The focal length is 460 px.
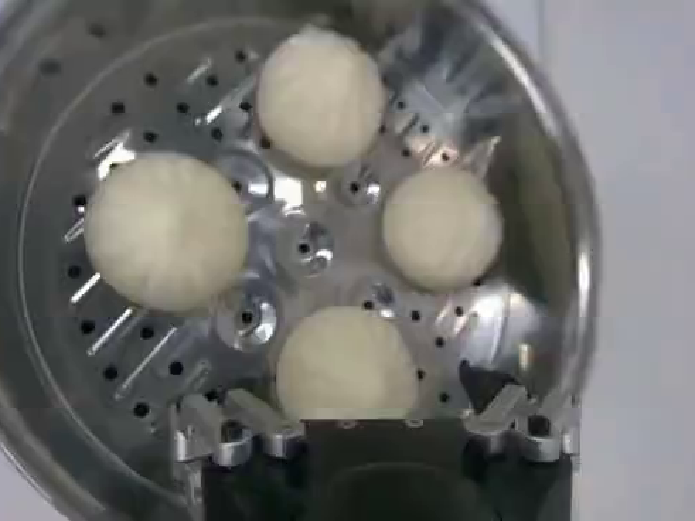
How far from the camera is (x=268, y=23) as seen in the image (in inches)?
11.07

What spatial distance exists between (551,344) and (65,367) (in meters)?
0.24

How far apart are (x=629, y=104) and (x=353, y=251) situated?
37.1 centimetres

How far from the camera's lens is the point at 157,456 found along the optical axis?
0.725 feet

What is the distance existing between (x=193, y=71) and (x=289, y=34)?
0.07m

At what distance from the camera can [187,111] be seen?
258mm

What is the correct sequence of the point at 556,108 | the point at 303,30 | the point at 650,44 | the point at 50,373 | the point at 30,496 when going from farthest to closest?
1. the point at 650,44
2. the point at 30,496
3. the point at 303,30
4. the point at 556,108
5. the point at 50,373

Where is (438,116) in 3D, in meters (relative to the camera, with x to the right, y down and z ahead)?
(0.059, -0.093, 0.302)

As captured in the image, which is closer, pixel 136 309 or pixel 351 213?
pixel 136 309

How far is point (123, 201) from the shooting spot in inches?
7.80

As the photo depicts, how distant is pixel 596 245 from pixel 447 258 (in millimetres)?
80

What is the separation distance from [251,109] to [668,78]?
41.7 cm

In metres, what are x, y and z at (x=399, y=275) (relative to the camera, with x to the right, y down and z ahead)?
(0.032, 0.009, 0.281)

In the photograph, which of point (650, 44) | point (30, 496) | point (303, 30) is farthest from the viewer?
point (650, 44)

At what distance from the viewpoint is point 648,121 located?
450 millimetres

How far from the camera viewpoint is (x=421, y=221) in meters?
0.26

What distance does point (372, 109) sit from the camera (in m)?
0.25

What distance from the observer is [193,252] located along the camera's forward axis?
202 mm

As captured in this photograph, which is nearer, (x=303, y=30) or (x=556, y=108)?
(x=556, y=108)

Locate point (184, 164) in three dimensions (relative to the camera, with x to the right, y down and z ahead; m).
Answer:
(-0.075, -0.044, 0.213)

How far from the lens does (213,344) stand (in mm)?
240

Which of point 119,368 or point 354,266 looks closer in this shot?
point 119,368

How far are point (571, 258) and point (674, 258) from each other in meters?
0.25
